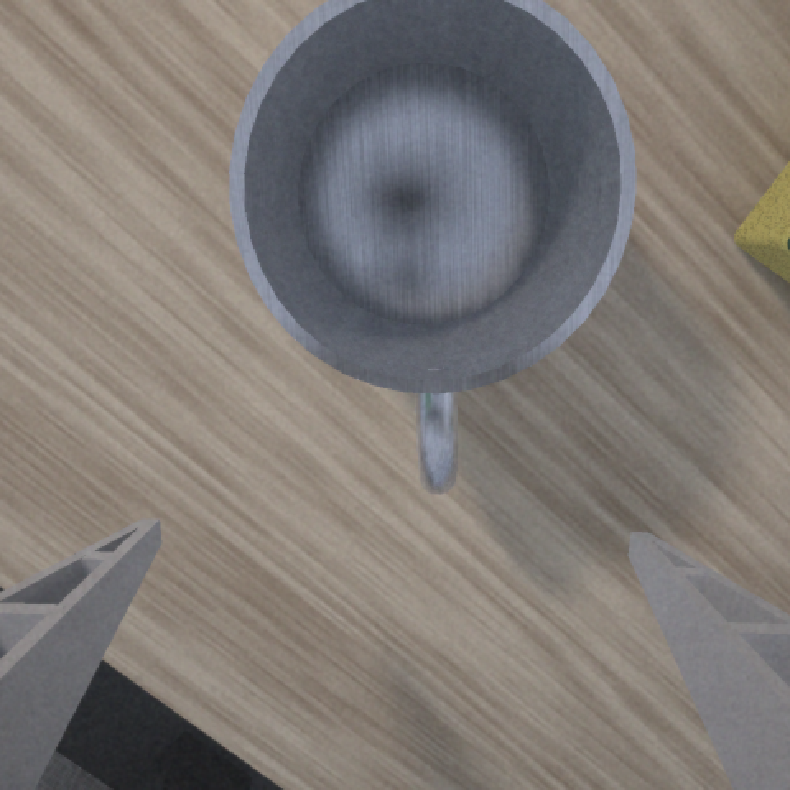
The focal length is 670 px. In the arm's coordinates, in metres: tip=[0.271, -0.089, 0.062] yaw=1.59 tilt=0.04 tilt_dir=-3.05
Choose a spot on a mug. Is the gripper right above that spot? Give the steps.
Mug: at (432, 195)
Spot straight below the gripper: (398, 428)
Error right in the picture ≈ 0.007 m
Error up in the picture ≈ 0.077 m
Picture right, in the arm's axes = (cos(yaw), sin(yaw)) = (cos(1.59), sin(1.59)) = (-0.019, 1.000)
Picture up, in the arm's axes = (-sin(yaw), cos(yaw)) = (-1.000, -0.019)
Move = error right * picture right + error up * picture up = 0.007 * (-0.019, 1.000) + 0.077 * (-1.000, -0.019) = (-0.077, 0.006) m
Target = tip + move = (0.271, -0.089) + (-0.077, 0.006) = (0.194, -0.083) m
Distance to move = sqrt((-0.077)^2 + 0.006^2) = 0.077 m
Lined up (within 0.02 m)? 0.077 >= 0.02, so no
